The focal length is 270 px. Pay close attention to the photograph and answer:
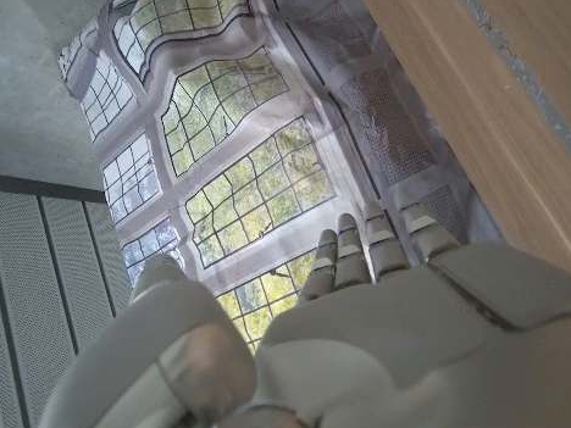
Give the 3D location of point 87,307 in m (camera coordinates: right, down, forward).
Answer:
(-0.944, 0.416, 1.365)

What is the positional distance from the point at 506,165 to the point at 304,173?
311 mm

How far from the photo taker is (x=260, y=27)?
65.6 centimetres

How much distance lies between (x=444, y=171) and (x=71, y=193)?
6.013 feet

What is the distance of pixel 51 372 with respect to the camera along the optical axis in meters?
1.152

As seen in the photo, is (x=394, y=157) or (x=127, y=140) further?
(x=127, y=140)

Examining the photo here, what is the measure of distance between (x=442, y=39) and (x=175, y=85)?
558 millimetres

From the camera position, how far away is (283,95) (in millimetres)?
554

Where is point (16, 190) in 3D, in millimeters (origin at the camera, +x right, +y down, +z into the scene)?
(-1246, -96, 1368)

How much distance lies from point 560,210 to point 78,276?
1750 millimetres

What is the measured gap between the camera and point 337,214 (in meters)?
0.497

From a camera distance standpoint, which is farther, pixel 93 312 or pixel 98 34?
pixel 93 312

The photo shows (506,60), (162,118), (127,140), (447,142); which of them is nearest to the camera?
(506,60)

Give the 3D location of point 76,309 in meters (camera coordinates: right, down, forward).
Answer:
(-0.967, 0.410, 1.329)

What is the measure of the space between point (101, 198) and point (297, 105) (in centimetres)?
165.9

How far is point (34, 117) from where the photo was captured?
3.774 feet

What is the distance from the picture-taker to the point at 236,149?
1.957 feet

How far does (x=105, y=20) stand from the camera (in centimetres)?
79.9

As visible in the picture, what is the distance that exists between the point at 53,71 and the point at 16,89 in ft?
0.470

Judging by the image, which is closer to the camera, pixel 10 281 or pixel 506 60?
pixel 506 60

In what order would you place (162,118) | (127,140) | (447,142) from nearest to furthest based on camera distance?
1. (447,142)
2. (162,118)
3. (127,140)

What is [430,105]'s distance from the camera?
1.563 feet

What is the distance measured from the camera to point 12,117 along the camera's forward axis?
3.661 ft
